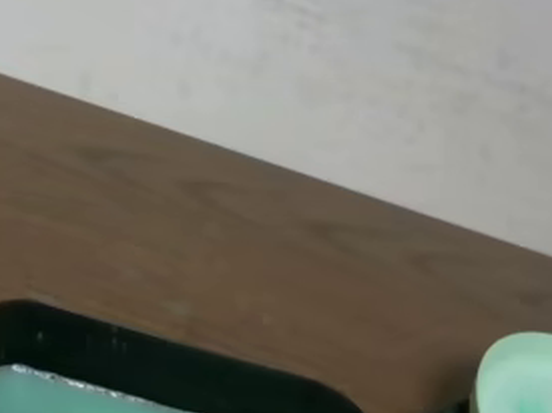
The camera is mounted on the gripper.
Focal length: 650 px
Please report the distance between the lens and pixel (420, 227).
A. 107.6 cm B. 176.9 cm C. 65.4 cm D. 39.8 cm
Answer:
C
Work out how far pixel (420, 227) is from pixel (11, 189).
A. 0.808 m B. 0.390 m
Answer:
B
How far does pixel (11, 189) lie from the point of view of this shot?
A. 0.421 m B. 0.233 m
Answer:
A
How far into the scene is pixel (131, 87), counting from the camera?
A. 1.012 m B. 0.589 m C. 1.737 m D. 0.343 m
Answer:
B
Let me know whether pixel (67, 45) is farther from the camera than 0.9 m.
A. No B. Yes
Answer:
A
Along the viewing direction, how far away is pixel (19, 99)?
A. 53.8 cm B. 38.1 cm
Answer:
A
